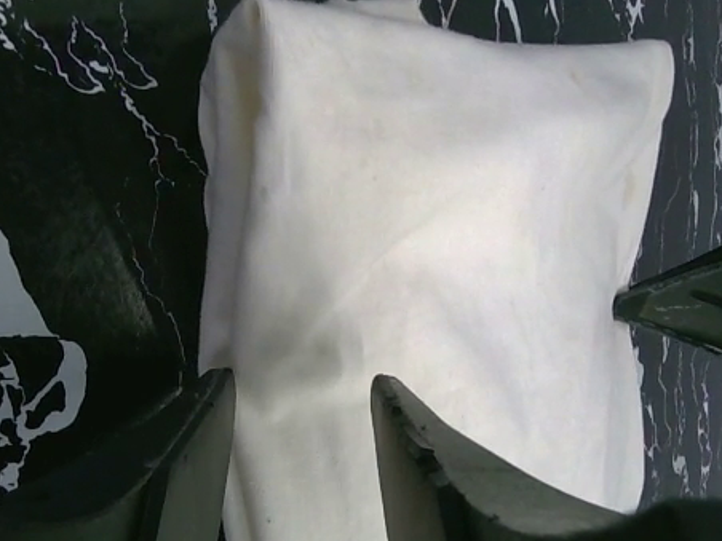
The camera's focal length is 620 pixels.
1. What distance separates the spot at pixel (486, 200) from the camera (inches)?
8.1
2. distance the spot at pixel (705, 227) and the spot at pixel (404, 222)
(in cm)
35.5
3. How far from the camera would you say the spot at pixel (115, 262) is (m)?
0.135
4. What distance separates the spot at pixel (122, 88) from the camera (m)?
0.134
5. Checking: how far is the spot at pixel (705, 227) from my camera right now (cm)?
45.3
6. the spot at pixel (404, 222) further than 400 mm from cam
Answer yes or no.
no
